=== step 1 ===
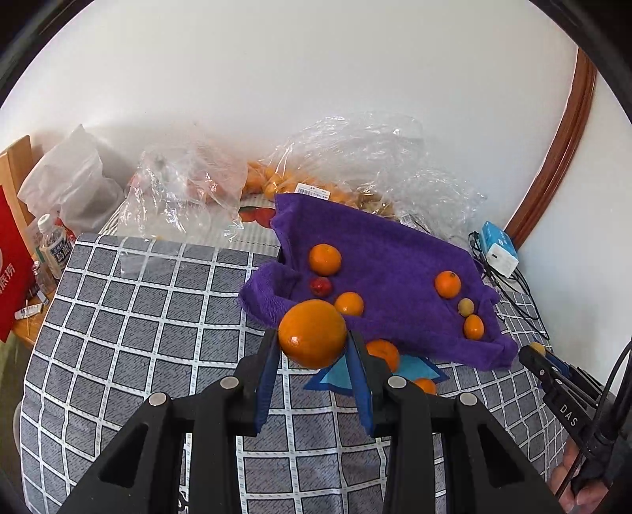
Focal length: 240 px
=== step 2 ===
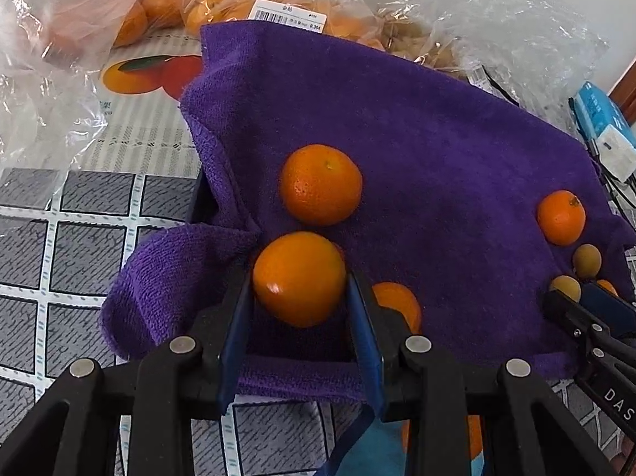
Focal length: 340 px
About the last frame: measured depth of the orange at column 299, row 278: 10.5 cm.
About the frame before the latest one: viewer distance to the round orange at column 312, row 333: 10.5 cm.
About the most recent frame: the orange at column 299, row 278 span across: 3.1 cm.
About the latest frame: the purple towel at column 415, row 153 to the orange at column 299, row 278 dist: 14.7 cm.
